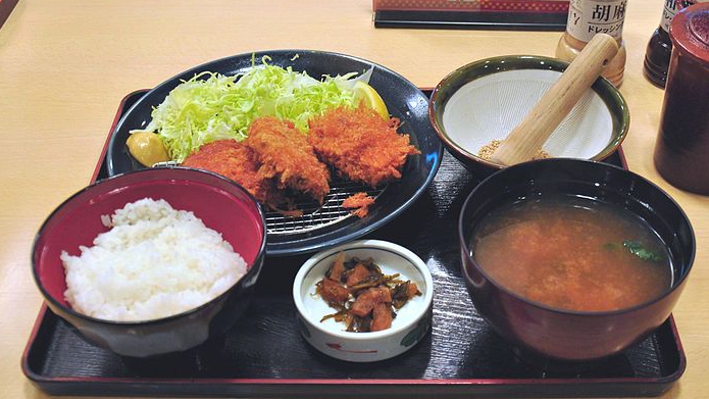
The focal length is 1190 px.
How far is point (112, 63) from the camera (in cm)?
90.4
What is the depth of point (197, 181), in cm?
66.7
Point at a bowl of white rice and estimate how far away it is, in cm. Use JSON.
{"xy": [152, 259], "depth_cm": 62.9}
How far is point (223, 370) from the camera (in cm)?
64.3
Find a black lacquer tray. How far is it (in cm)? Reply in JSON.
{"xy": [313, 372], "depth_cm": 64.3}
